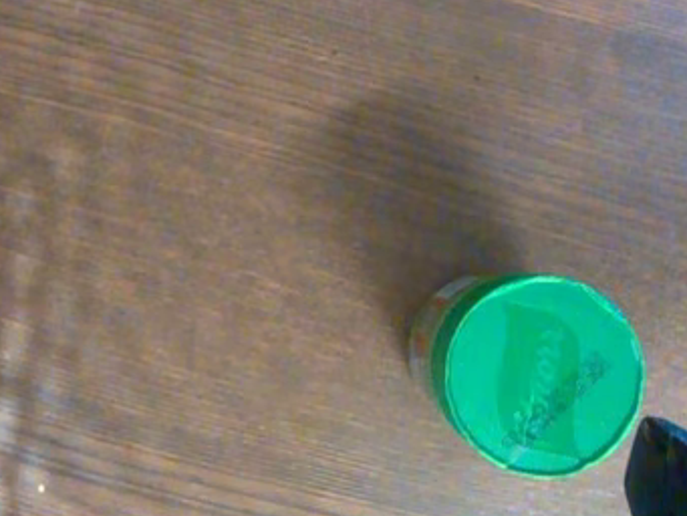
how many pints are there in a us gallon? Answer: there are 8 pints in a us gallon.
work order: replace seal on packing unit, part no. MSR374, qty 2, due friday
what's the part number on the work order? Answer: MSR374
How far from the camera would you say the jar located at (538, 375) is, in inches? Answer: 8.7 inches
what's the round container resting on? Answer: a brown wooden surface
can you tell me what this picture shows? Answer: a round container with a bright green lid stands on a brown wood-grain surface, with a bit of something dark at the right edge.
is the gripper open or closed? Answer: can't tell, since only one dark tip shows at the edge.
